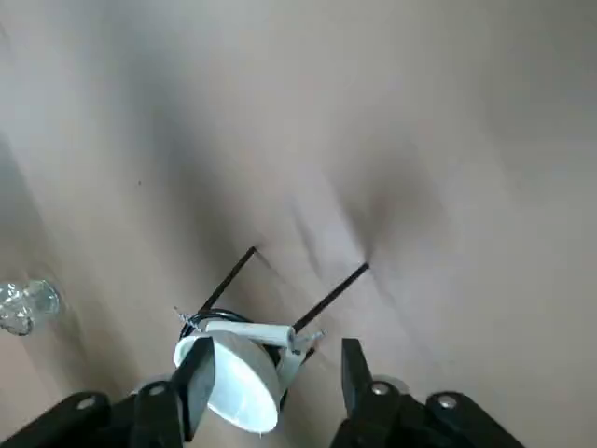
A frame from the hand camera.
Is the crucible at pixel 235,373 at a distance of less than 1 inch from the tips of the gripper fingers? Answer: No
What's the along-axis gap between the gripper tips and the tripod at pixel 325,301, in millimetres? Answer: Around 122 millimetres
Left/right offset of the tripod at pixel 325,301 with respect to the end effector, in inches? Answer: 1.1 inches to the right
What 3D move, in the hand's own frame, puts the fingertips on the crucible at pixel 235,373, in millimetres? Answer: 23 millimetres to the left / 21 millimetres down / 20 millimetres forward
